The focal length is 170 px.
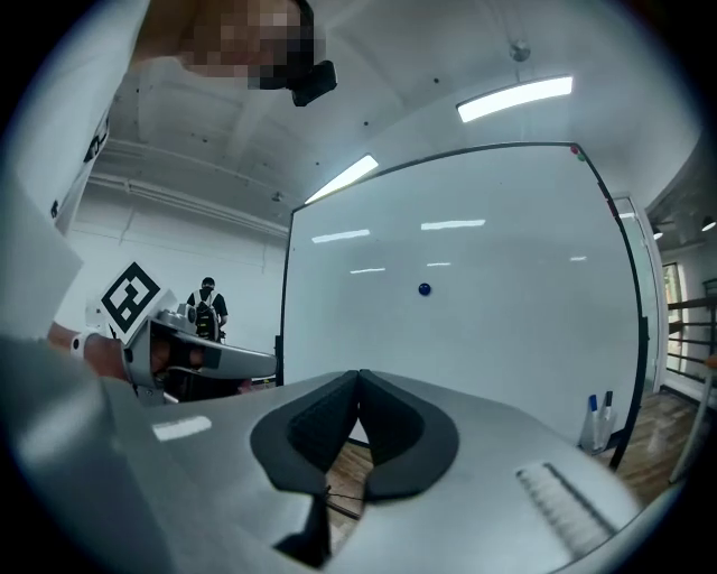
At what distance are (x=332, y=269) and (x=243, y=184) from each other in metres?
3.394

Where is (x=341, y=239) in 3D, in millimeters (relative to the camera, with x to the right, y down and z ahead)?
(-61, -152, 555)

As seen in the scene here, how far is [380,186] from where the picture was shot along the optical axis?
0.513 meters

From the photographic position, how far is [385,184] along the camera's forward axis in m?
0.506

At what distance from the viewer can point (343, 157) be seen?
2.306m

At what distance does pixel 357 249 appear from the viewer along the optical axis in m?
0.517

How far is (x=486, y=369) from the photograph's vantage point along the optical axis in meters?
0.303

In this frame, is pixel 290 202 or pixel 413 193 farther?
pixel 290 202

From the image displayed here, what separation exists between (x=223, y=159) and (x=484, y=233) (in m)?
3.750

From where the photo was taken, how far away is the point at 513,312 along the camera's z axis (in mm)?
297

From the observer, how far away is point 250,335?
2.886 metres

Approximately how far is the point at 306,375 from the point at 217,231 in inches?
138.30

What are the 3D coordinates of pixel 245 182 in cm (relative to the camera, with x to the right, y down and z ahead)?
(-209.4, -189.5, 250.3)

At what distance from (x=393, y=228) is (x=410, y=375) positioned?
400mm

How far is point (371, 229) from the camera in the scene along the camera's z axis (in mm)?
506

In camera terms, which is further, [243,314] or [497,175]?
[243,314]

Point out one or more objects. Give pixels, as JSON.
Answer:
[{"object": "person", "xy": [206, 305]}]

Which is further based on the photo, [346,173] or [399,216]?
[346,173]
